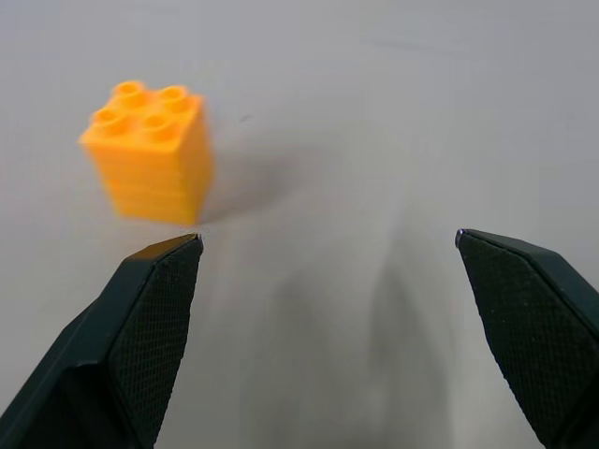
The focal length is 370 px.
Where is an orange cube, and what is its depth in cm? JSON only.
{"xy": [149, 149], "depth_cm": 11.8}
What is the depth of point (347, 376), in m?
0.11
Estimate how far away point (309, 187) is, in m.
0.16
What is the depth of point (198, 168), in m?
0.14
